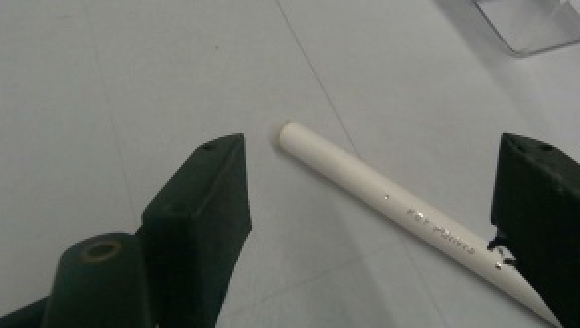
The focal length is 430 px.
d(the white pen at (390, 201), the spot at pixel (489, 289)): 5.1 centimetres
the spot at pixel (209, 12) depth from viewpoint: 22.1 centimetres
the spot at pixel (352, 100) camera depth: 19.9 centimetres
the spot at pixel (54, 42)-the white pen at (390, 201) closer to camera: The white pen at (390, 201)
range to the spot at pixel (352, 299): 15.9 centimetres
the spot at pixel (320, 289) range from camera: 16.1 centimetres
depth to the spot at pixel (44, 116): 19.2 centimetres
range to the spot at pixel (489, 289): 16.1 centimetres
